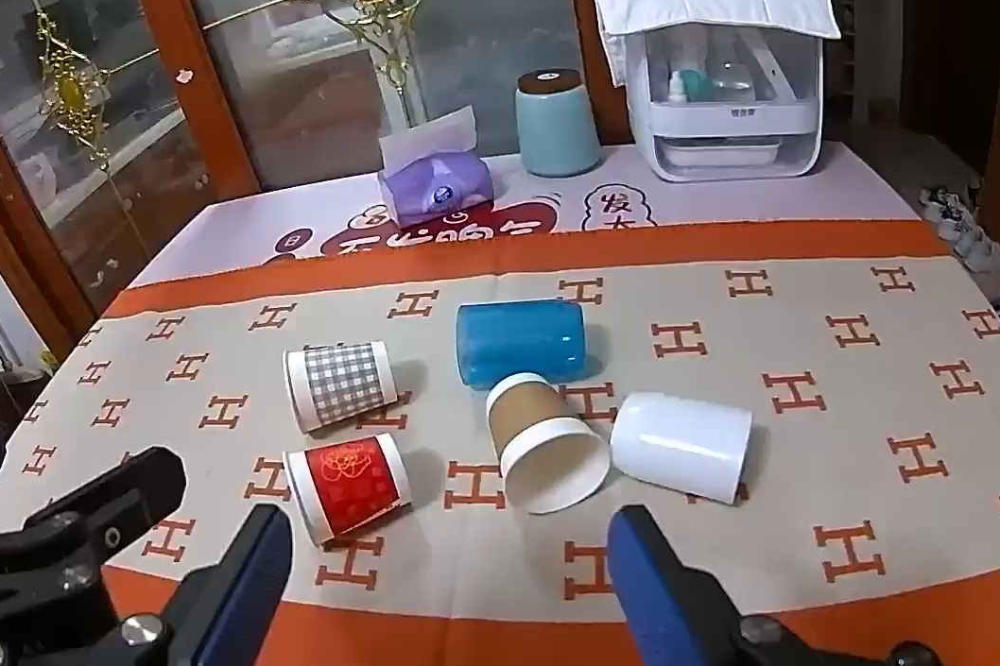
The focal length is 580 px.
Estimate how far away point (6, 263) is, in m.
1.161
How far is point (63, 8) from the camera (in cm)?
94.8
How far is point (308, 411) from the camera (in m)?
0.454
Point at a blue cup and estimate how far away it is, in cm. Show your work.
Pixel: (523, 335)
Edge pixels: (457, 348), (584, 338)
Span in the image = √((584 - 457)² + (348 - 338)²) = 127 px
Real span ≈ 10.1 cm
Distance = focal length · real span / span in the image = 580 · 10.1 / 127 = 46.1 cm
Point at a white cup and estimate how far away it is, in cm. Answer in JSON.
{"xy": [670, 442], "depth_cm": 34.9}
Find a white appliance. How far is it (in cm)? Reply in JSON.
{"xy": [712, 37], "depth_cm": 56.8}
